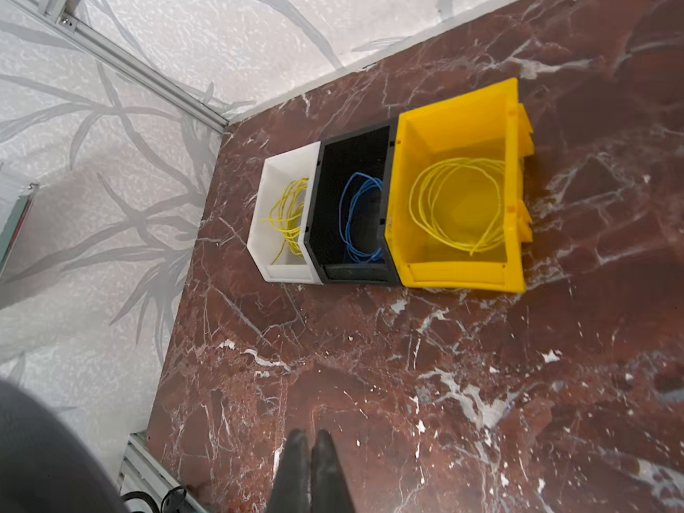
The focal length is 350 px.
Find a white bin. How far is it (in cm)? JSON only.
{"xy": [283, 271], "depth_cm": 52.7}
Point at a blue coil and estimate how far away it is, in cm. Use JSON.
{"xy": [358, 216], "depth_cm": 51.0}
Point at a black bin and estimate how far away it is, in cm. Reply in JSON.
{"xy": [358, 275], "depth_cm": 43.9}
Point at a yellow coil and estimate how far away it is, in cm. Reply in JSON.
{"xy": [288, 216], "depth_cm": 57.7}
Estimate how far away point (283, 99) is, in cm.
74.2
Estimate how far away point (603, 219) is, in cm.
31.6
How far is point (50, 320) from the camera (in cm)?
68.6
